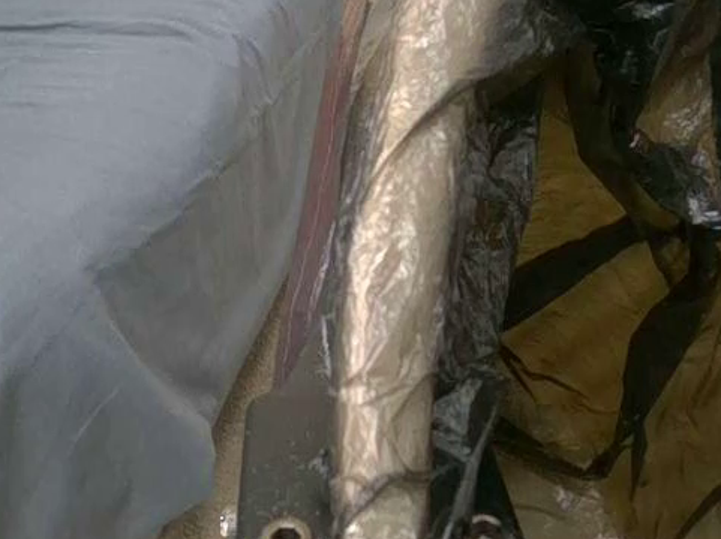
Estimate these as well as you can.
The estimated depth of the spot at pixel [26, 451] from the camera is 16.0 inches.
Measured from the camera, the spot at pixel [105, 476] is 17.9 inches away.
The depth at the spot at pixel [75, 348] is 16.7 inches.
The spot at pixel [278, 74] sits 28.2 inches from the camera.
In this image, the depth of the spot at pixel [227, 261] is roughly 23.8 inches.
The spot at pixel [288, 141] is farther from the camera than the spot at pixel [198, 303] by 7.3 inches.
